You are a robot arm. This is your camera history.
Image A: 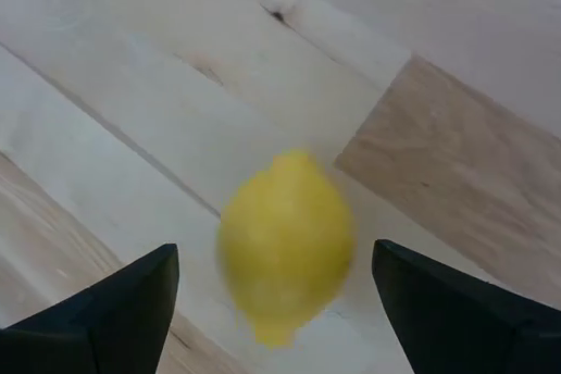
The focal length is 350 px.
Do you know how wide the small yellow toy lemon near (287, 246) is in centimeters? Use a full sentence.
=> Width-wise, the small yellow toy lemon near (287, 246) comes in at 5 cm.
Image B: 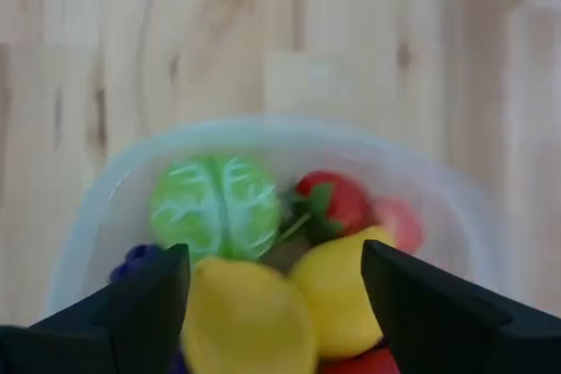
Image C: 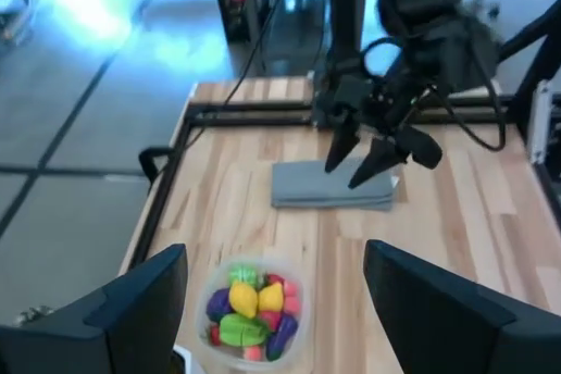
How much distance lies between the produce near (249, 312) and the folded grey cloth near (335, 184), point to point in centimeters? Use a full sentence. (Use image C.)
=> The distance of the produce near (249, 312) from the folded grey cloth near (335, 184) is about 32 cm.
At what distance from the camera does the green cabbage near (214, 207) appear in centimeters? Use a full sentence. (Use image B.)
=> The scene depth at the green cabbage near (214, 207) is 13 cm.
